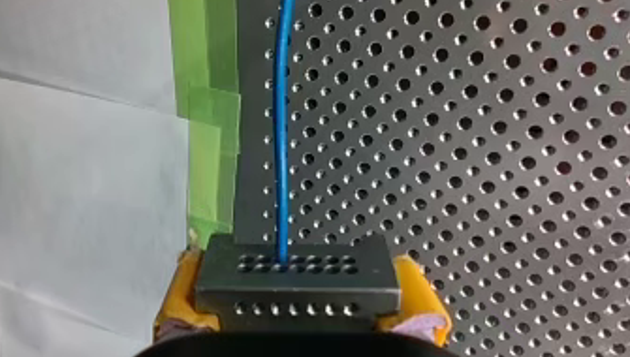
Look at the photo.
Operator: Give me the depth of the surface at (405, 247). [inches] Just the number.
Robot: 16.0
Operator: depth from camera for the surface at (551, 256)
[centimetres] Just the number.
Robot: 37.5
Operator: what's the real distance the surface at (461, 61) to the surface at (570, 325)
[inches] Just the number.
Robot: 7.8
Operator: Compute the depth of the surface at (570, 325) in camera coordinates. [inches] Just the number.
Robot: 15.5
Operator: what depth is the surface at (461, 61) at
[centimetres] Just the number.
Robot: 34.5
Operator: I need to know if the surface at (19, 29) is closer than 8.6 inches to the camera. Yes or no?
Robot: No
